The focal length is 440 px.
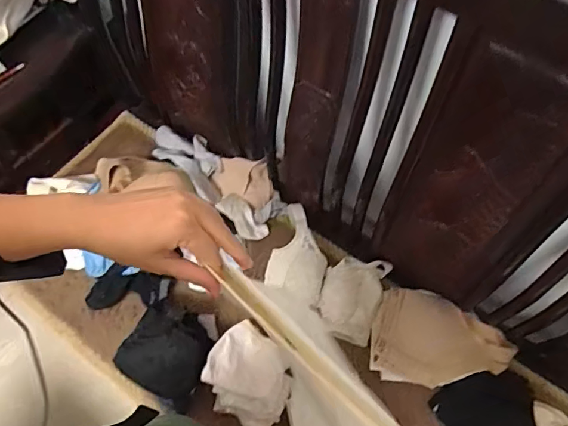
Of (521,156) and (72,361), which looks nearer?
(521,156)

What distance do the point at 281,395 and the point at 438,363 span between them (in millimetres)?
304

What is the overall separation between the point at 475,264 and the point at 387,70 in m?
0.36

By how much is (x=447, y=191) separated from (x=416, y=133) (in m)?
0.10

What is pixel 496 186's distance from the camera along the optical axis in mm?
611

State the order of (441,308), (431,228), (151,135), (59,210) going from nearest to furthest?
(59,210)
(431,228)
(441,308)
(151,135)

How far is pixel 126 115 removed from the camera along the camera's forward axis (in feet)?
3.99

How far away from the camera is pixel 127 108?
123.4 cm

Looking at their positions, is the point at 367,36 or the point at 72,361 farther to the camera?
the point at 72,361

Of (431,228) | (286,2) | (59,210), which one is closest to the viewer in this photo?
(59,210)

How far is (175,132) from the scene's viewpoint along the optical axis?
1181mm

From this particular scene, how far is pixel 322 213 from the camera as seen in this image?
40.39 inches

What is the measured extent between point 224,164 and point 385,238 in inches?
17.11

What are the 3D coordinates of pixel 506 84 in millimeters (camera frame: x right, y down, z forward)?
(261, -150, 498)

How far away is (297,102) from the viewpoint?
77.8cm

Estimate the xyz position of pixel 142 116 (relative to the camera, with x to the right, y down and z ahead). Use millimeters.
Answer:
(-402, -277, 1279)

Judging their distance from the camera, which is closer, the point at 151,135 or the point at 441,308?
the point at 441,308

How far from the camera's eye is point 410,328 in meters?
0.84

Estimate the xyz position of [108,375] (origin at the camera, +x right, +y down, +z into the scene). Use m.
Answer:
(-0.364, 0.340, 0.941)

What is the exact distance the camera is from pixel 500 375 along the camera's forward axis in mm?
833

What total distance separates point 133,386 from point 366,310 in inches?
19.44

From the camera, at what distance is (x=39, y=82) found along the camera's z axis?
1067 millimetres

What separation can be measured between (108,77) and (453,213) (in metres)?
0.87
